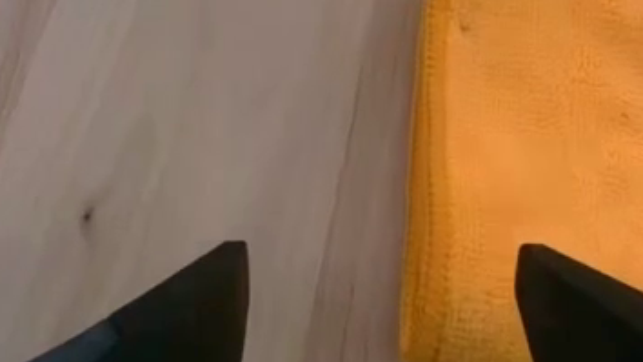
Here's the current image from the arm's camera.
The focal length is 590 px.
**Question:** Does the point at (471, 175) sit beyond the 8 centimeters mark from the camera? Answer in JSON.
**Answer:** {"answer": true}

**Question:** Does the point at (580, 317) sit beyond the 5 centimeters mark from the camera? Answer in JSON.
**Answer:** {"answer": true}

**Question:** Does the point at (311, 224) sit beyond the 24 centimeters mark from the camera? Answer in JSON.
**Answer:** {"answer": false}

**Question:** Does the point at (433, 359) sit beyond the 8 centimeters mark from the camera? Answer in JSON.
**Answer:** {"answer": true}

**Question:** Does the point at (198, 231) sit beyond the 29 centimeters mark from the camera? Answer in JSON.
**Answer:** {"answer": false}

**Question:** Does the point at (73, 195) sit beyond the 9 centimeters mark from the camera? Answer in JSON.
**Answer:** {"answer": true}

